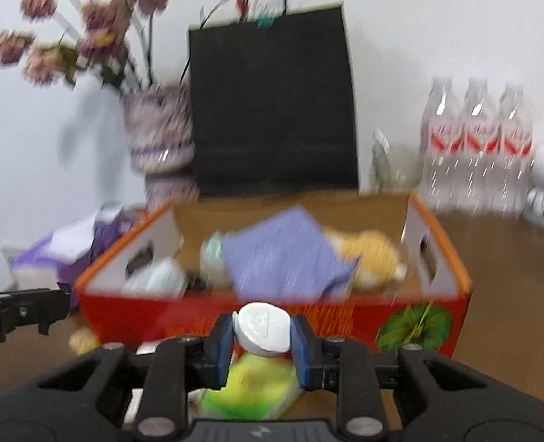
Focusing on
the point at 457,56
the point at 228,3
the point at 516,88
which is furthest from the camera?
the point at 228,3

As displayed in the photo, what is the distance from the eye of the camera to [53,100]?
75.7cm

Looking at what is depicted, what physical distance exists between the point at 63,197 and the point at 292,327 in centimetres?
95.2

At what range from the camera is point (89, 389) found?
6.2 centimetres

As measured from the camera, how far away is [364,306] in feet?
0.773

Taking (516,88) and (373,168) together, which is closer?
(516,88)

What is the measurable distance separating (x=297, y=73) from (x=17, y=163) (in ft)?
3.020

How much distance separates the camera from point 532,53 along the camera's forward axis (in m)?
0.434

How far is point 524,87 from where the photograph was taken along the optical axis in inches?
18.23

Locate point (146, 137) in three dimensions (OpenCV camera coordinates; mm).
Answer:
(-214, -144, 565)

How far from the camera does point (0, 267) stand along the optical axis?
1142mm

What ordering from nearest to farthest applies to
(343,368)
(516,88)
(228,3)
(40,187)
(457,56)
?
(343,368), (516,88), (457,56), (228,3), (40,187)

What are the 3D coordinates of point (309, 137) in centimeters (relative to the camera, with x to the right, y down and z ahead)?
(5.5, -12.2, 50.4)

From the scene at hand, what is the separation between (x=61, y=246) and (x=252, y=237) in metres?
0.236

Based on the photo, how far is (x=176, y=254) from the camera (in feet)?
1.593

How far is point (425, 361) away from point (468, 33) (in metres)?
0.597

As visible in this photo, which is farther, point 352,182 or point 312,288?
point 352,182

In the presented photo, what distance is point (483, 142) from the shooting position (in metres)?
0.476

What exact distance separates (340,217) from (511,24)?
1.524 ft

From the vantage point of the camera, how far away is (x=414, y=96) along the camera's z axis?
537 millimetres

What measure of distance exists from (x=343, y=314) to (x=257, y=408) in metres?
0.089

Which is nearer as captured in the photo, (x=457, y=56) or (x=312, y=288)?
(x=312, y=288)

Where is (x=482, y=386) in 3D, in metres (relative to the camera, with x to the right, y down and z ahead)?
(0.049, 0.037, 0.064)
